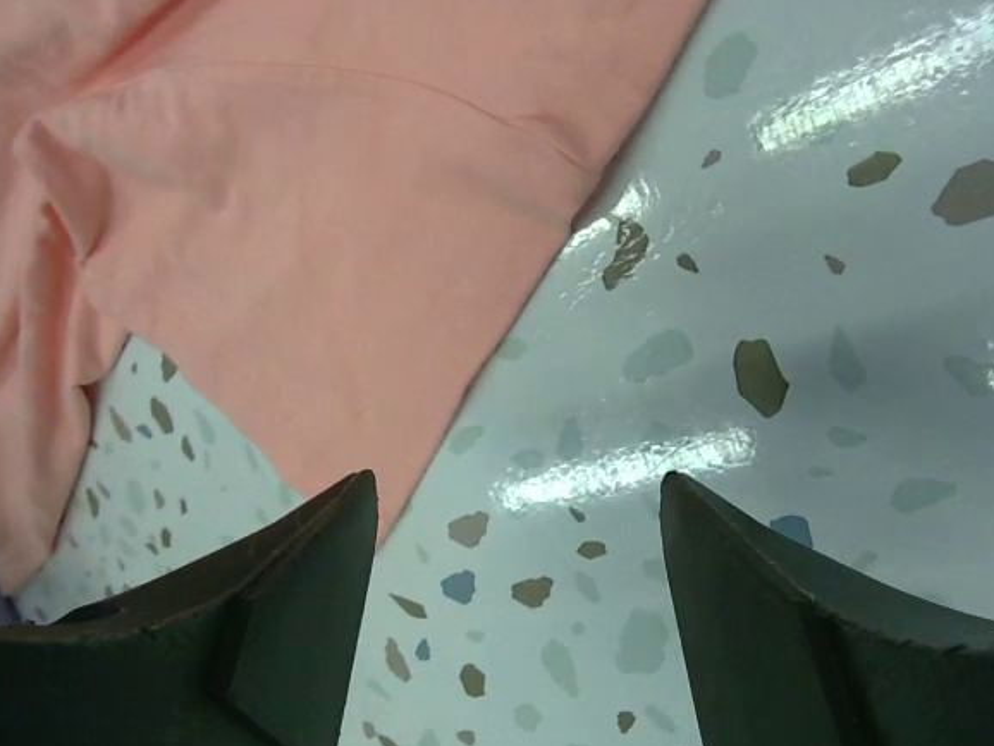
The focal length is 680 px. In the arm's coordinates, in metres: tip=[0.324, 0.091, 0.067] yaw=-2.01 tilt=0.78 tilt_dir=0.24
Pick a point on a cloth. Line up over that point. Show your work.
Cloth: at (315, 188)
Where the gripper would land: (621, 423)
Error right in the image ≈ -0.111 m
Error up in the image ≈ 0.065 m
Image right, in the arm's axes = (cos(yaw), sin(yaw)) = (cos(-2.01), sin(-2.01)) = (-0.425, -0.905)
Image up, in the arm's axes = (-sin(yaw), cos(yaw)) = (0.905, -0.425)
Move = error right × image right + error up × image up = -0.111 × (-0.425, -0.905) + 0.065 × (0.905, -0.425) = (0.106, 0.073) m
Target = tip + move = (0.324, 0.091) + (0.106, 0.073) = (0.430, 0.164) m
Distance to move = √(0.106² + 0.073²) = 0.129 m
Lined up before the move (within 0.02 m)? 0.129 ≥ 0.02, so no
